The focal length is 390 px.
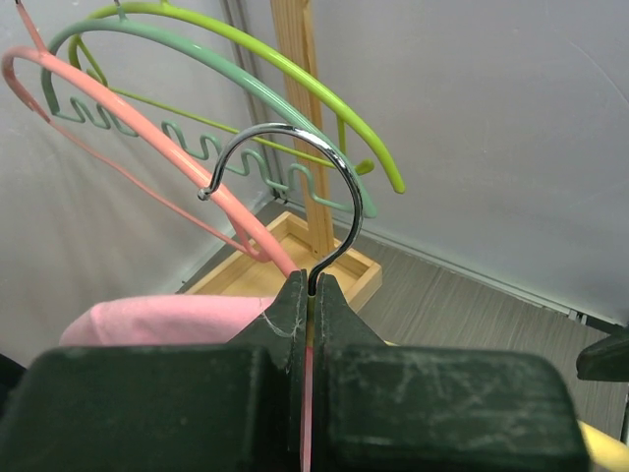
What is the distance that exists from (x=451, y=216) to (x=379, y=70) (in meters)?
0.28

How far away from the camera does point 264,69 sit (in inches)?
27.85

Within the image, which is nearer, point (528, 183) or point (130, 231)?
point (528, 183)

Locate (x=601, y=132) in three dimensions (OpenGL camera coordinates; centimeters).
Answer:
(35.3, 13.0, -46.8)

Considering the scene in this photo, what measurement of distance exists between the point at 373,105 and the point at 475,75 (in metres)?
0.17

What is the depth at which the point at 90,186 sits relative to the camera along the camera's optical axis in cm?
56.4

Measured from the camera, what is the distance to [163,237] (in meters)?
0.71

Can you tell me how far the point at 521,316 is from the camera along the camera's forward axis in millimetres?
614

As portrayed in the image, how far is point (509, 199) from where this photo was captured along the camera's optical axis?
599 millimetres

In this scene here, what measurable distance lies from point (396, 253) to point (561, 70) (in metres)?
0.39

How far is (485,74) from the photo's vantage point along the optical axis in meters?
0.50

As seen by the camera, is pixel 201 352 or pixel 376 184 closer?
pixel 201 352

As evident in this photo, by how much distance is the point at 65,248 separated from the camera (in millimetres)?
565

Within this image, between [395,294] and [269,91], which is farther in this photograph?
[395,294]

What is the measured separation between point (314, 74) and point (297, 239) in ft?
1.26

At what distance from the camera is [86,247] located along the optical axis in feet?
1.94

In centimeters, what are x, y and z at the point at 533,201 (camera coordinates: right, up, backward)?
(33.1, 5.6, -58.0)

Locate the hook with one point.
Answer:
(342, 166)
